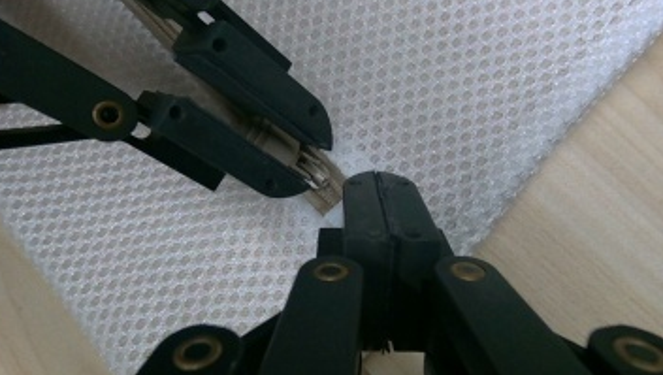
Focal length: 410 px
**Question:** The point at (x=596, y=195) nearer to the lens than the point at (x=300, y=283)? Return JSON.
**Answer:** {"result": false}

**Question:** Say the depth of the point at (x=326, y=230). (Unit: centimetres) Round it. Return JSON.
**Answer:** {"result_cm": 8}

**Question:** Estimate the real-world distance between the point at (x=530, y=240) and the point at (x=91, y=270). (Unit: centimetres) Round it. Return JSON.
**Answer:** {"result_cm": 13}

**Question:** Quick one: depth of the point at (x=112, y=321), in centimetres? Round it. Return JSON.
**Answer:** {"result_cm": 12}

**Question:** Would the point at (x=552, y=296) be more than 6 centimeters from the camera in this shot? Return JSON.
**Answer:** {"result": true}

